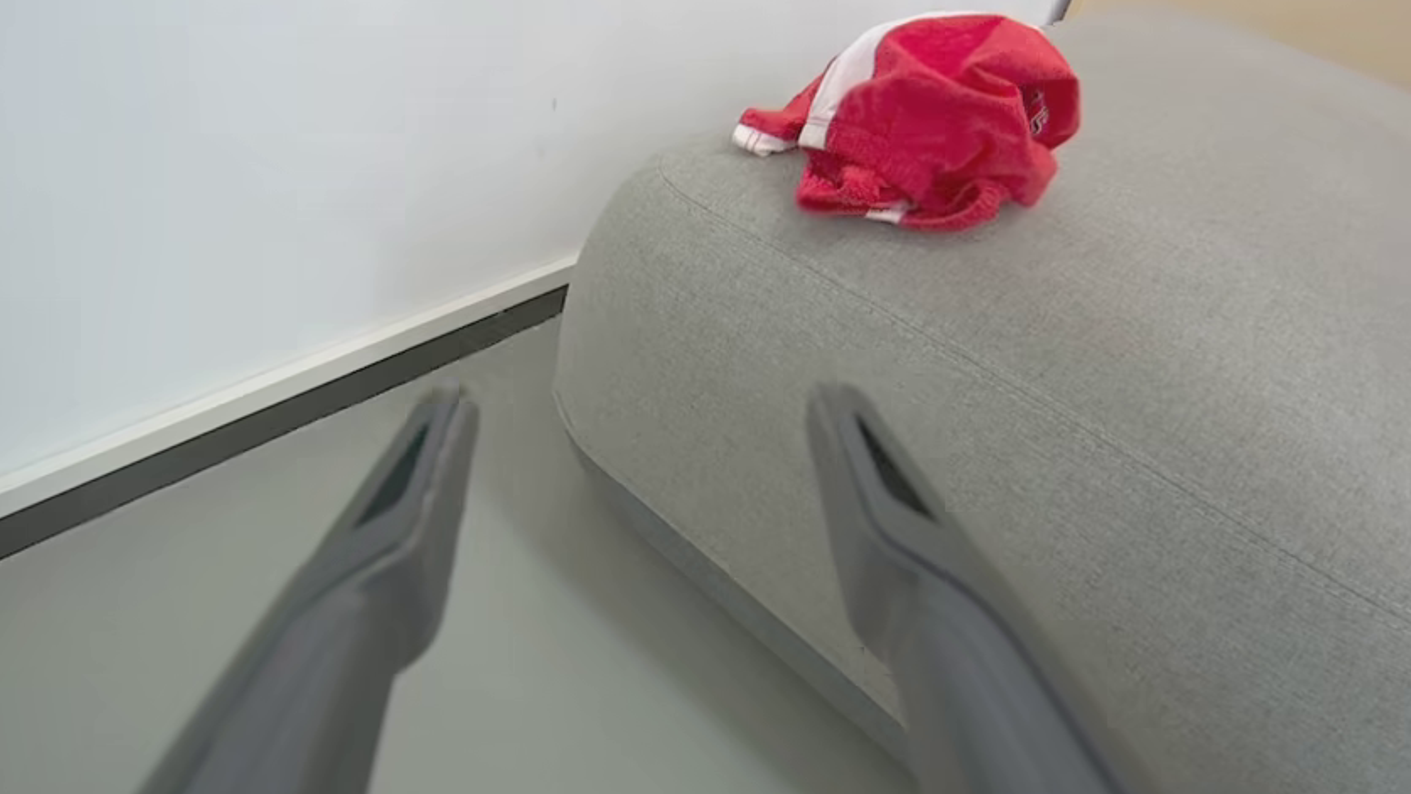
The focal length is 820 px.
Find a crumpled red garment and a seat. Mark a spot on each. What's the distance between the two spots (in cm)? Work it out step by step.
Crumpled red garment: at (925, 124), depth ≈ 43.8 cm
Seat: at (1060, 429), depth ≈ 40.0 cm
Difference across the image ≈ 16.9 cm
Depth difference = 43.8 - 40.0 = 3.8 cm
Total distance = √(difference across the image² + depth difference²) = √(16.9² + 3.8²) = 17.3 cm
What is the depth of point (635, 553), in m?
0.70
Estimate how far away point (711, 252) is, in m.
0.50
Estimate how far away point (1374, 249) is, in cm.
49.1
